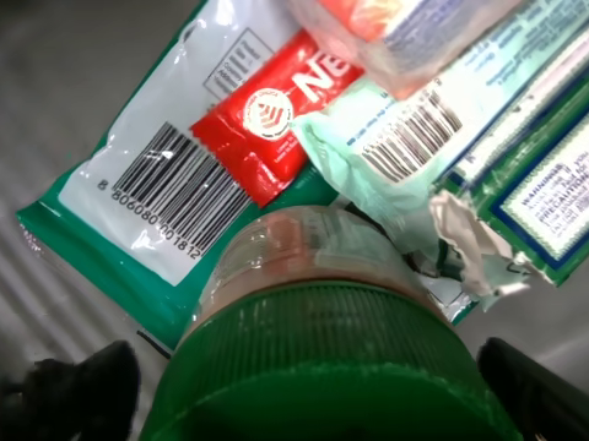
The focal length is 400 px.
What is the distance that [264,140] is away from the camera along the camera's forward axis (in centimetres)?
12.1

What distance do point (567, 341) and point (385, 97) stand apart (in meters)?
0.12

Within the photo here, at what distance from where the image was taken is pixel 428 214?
106 mm

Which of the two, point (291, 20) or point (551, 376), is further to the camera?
point (291, 20)

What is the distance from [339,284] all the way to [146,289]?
0.09 meters

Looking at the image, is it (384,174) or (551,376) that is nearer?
(551,376)

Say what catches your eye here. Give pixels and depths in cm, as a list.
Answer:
- ribbed green cap (322,355): 5.4 cm
- barcode (409,135): 9.9 cm
- red sachet (266,123): 12.0 cm

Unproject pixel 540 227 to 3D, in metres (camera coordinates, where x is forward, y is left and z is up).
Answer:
(0.076, -0.048, -0.001)

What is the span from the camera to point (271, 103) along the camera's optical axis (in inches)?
4.65

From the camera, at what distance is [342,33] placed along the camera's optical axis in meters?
0.09

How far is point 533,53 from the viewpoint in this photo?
9.0 centimetres

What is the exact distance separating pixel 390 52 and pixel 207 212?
0.259 feet

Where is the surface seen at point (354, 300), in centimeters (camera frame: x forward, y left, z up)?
(6.7, -1.0, -1.4)

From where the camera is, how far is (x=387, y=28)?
76mm

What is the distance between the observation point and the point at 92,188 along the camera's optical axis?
0.13 m

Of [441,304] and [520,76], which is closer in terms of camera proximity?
[520,76]

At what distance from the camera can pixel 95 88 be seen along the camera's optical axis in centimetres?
14.1

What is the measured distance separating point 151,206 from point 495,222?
10.3 centimetres
